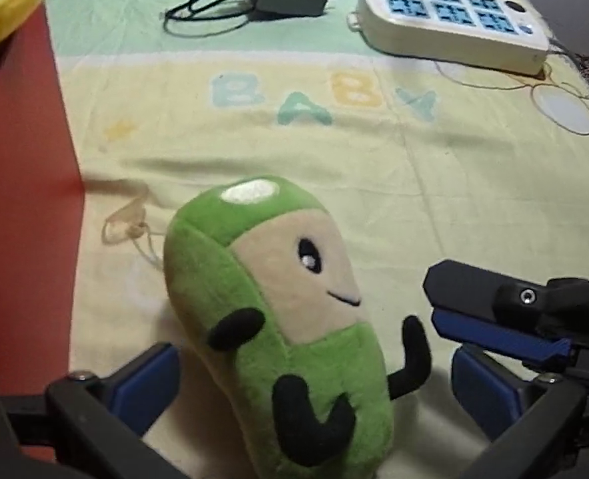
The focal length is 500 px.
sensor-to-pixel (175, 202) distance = 26.7 cm.
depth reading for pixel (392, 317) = 24.2 cm.
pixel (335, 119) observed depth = 32.0 cm.
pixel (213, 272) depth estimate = 16.5 cm.
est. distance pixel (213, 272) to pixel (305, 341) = 3.8 cm.
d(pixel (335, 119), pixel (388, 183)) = 6.0 cm.
